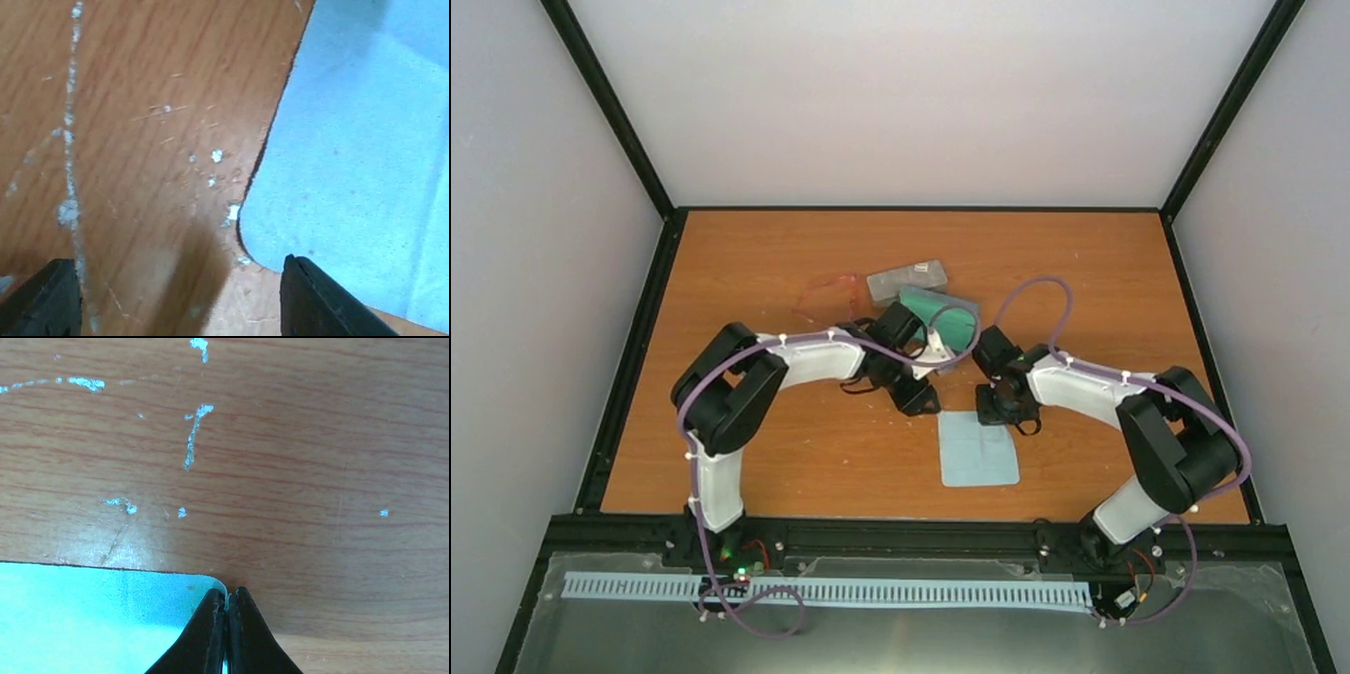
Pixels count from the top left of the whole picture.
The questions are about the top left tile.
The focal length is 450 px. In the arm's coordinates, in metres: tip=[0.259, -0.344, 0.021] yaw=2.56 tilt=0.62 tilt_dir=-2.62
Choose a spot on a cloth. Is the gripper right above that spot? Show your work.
Cloth: pixel (416, 135)
Spot straight below the gripper: (164, 275)
Error right in the image ≈ 0.076 m
Error up in the image ≈ 0.034 m
Image right, in the arm's axes = (cos(yaw), sin(yaw)) = (cos(2.56), sin(2.56)) = (-0.836, 0.549)
Image up, in the arm's axes = (-sin(yaw), cos(yaw)) = (-0.549, -0.836)
Move = error right × image right + error up × image up = 0.076 × (-0.836, 0.549) + 0.034 × (-0.549, -0.836) = (-0.082, 0.013) m
New position = tip + move = (0.259, -0.344) + (-0.082, 0.013) = (0.177, -0.331) m
Length of the move = √((-0.082)² + 0.013²) = 0.083 m
Lined up (within 0.02 m)? 0.083 ≥ 0.02, so no
